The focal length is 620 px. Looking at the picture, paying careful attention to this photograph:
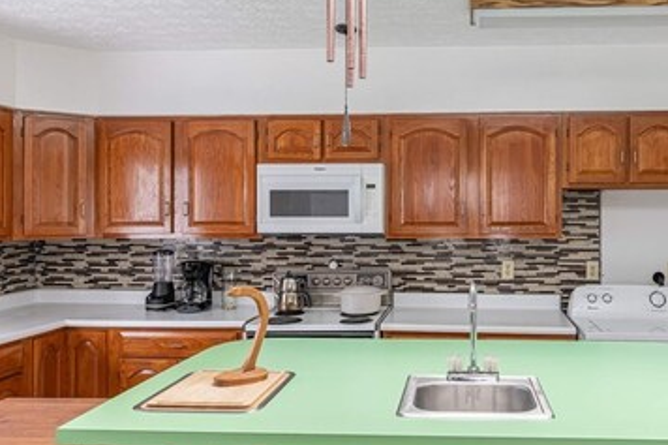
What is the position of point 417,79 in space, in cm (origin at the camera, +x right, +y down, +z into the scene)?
(48, -81, 343)

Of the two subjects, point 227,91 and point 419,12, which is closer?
point 419,12

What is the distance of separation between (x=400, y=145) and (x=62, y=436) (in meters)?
2.35

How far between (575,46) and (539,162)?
0.68m

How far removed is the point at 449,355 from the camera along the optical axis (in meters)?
2.07

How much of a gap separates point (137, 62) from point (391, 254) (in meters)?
1.84

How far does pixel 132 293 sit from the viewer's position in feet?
13.4

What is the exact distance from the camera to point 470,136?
336 centimetres

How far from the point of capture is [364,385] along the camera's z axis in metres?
1.75

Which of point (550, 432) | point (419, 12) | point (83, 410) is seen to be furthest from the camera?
point (419, 12)

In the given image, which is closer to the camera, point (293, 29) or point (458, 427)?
point (458, 427)

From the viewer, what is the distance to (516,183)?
130 inches

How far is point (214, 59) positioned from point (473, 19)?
1.66 metres

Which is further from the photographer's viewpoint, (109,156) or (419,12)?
(109,156)

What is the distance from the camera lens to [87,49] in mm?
3783

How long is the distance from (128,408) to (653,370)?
1.48 meters

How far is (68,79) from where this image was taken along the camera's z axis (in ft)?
12.4

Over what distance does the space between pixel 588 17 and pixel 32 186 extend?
10.00 ft

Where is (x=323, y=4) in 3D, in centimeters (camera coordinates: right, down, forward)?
(-4, -98, 279)

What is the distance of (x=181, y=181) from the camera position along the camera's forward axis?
3.70 meters

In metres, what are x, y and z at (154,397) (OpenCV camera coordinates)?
(-0.46, 0.46, 1.72)

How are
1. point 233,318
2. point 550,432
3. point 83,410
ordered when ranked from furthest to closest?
point 233,318 → point 83,410 → point 550,432

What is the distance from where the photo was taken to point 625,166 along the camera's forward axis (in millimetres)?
3163
